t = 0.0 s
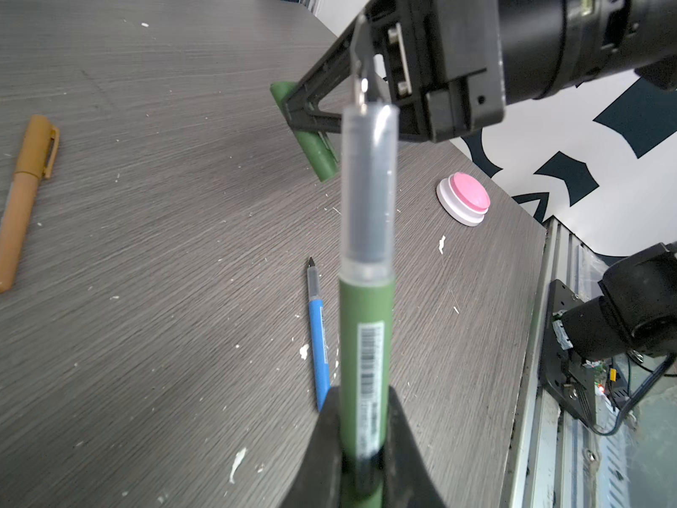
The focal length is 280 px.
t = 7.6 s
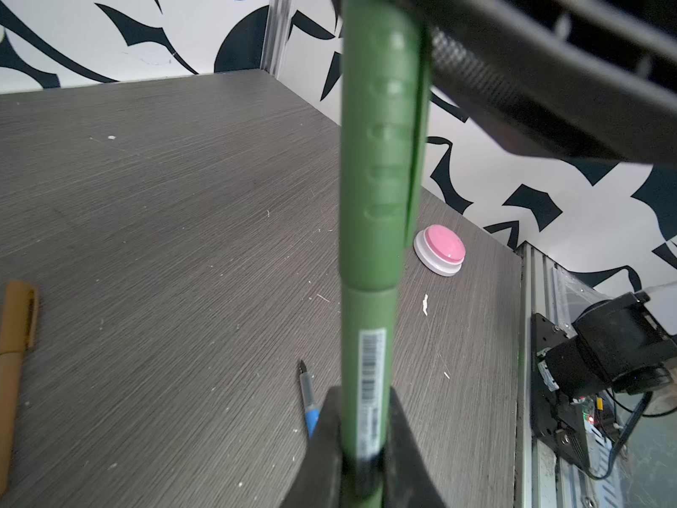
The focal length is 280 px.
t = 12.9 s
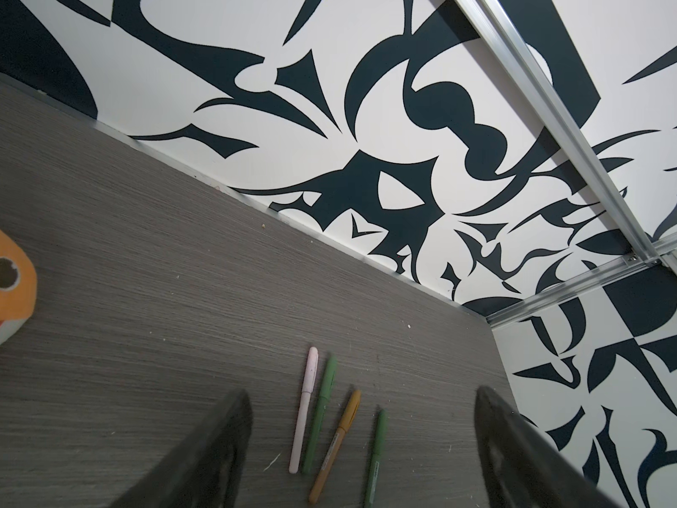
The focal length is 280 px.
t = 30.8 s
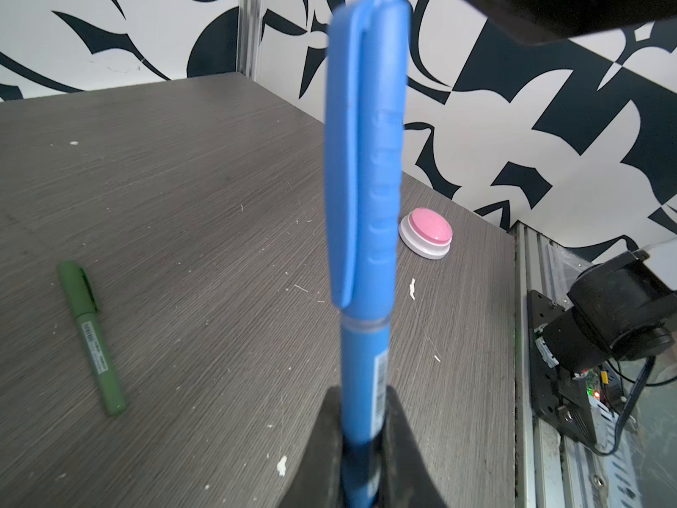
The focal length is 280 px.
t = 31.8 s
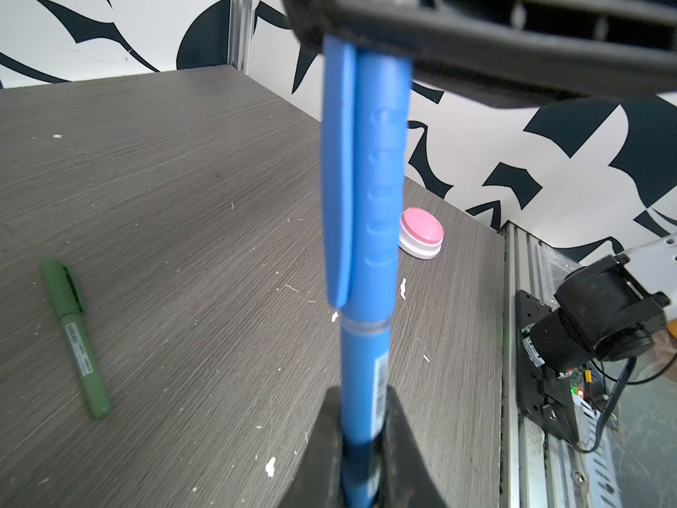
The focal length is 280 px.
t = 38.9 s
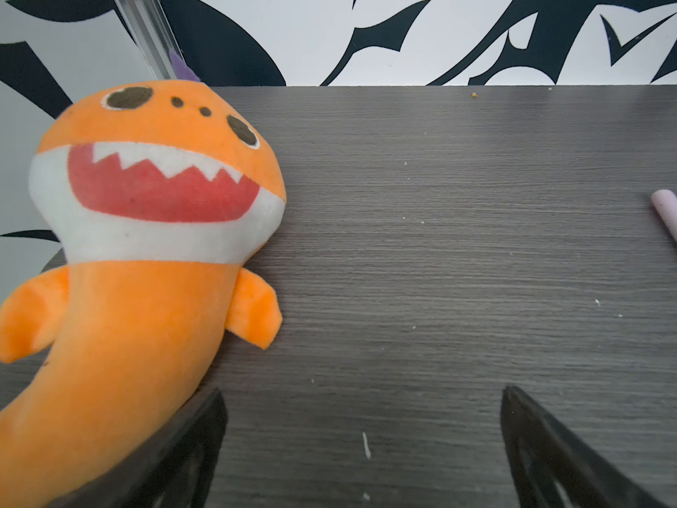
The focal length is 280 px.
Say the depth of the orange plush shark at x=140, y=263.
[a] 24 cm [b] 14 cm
[b]
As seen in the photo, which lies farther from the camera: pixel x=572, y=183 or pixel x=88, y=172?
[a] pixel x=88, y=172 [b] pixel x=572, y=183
[b]
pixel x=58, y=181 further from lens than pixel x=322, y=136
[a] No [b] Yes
[a]
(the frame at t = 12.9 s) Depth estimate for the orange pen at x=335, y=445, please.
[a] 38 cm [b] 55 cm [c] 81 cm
[a]
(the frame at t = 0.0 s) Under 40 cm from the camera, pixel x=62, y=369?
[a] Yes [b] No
[a]
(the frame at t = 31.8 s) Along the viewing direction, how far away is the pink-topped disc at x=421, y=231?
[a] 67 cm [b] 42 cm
[b]
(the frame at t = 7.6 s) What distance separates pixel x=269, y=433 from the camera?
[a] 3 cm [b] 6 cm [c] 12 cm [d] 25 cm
[d]
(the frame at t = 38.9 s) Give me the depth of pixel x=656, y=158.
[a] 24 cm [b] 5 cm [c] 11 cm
[a]
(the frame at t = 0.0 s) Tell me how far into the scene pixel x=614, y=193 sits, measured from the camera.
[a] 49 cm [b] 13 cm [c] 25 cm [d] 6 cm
[a]
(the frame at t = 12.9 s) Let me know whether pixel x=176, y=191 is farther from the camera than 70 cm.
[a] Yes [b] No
[b]
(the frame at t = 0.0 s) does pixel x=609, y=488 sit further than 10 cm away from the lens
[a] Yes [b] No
[a]
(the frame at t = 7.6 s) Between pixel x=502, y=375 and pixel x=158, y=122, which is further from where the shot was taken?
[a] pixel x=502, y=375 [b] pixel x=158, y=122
[b]
